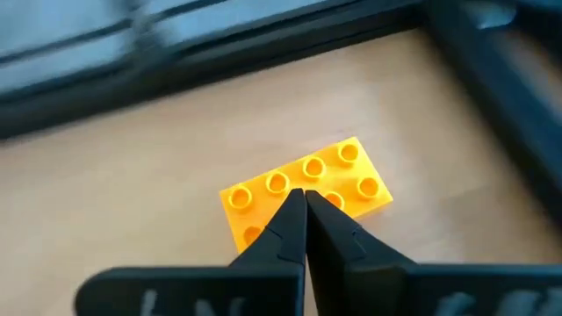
I'm trying to tell which is farther from the camera, pixel (x=40, y=152) or pixel (x=210, y=208).
(1) pixel (x=40, y=152)
(2) pixel (x=210, y=208)
(1) pixel (x=40, y=152)
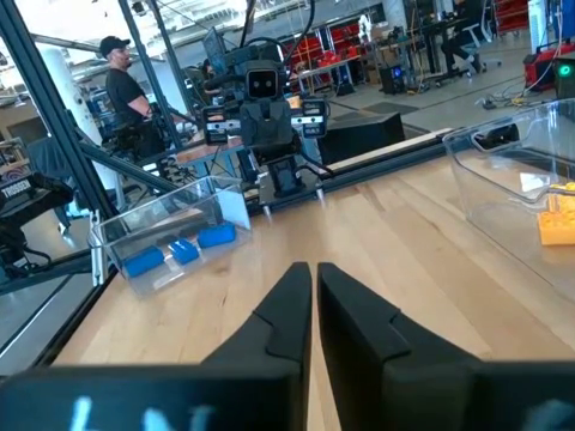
I'm trying to tell which is farther from the camera, pixel (x=466, y=333) or pixel (x=188, y=147).
(1) pixel (x=466, y=333)
(2) pixel (x=188, y=147)
(2) pixel (x=188, y=147)
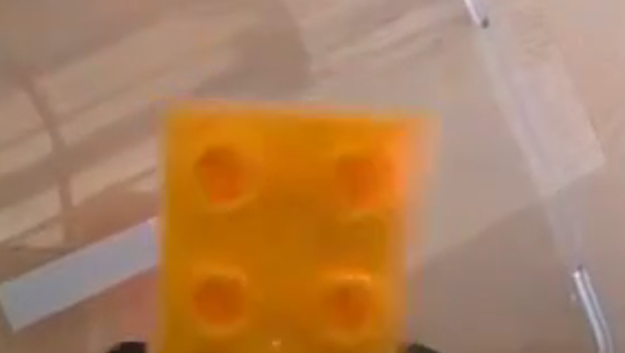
I'm trying to tell which is farther from the camera, pixel (x=561, y=23) or the orange block located at (x=282, y=329).
(1) the orange block located at (x=282, y=329)
(2) pixel (x=561, y=23)
(2) pixel (x=561, y=23)
